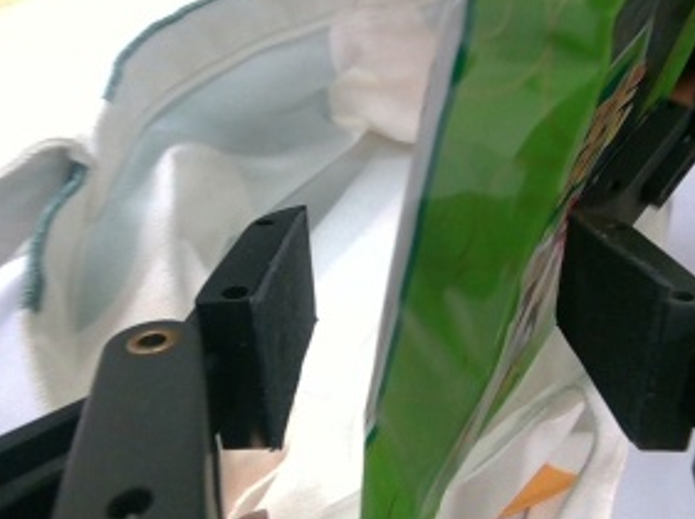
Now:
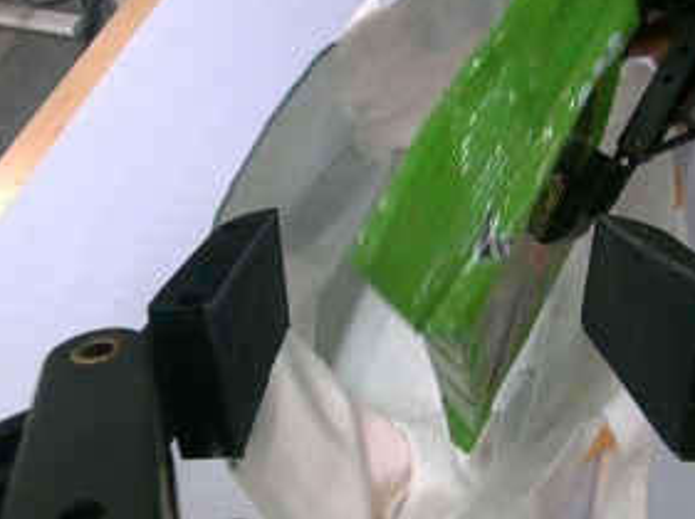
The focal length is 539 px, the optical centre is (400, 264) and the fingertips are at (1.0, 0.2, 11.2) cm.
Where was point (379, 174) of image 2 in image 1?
[344, 144]
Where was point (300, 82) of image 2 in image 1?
out of view
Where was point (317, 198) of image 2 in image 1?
[268, 127]
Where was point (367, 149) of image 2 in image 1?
[339, 112]
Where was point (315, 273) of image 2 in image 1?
[242, 190]
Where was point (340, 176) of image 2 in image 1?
[300, 122]
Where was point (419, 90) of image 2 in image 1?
[412, 71]
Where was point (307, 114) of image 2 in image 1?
[293, 13]
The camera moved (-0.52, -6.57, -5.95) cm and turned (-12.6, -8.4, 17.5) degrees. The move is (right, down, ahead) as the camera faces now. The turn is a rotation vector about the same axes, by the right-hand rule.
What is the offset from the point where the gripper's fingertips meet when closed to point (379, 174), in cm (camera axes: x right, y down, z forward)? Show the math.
In image 1: (344, 144)
Lens distortion: small
Corrected for the turn = (344, 144) rotated by (12.6, 8.4, -17.5) degrees = (367, 27)
Shift in y = 27 - 174 = -147 px
Pixels from centre = 27 - 264 = -237 px
Depth = (focal length · move down - pixels from centre · move ahead) / shift = (539 · (-6.57) - (-237) · (-5.95)) / (-147) = (-3541.23 - 1410.15) / (-147) = -4951.38 / (-147) = 33.7 cm
Right of the camera = (x - centre x) · depth / focal length = (379 - 400) · 33.7 / 539 = -1.3 cm
Down from the camera = (y - centre y) · depth / focal length = (174 - 264) · 33.7 / 539 = -5.6 cm
Offset = (right, down, depth) - fingertips = (-1.3, -5.6, 33.7) - (1.0, 0.2, 11.2) = (-2.3, -5.8, 22.5) cm
Between the fingers? no
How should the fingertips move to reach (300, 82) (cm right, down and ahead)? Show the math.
In image 1: out of view, so can't triangulate
Estimated depth ≈ 24.6 cm
Right of the camera = (x - centre x) · depth / focal length = (300 - 400) · 24.6 / 539 = -4.6 cm
Down from the camera = (y - centre y) · depth / focal length = (82 - 264) · 24.6 / 539 = -8.3 cm
Offset = (right, down, depth) - fingertips = (-4.6, -8.3, 24.6) - (1.0, 0.2, 11.2) = (-5.6, -8.5, 13.4) cm
Between the fingers? no
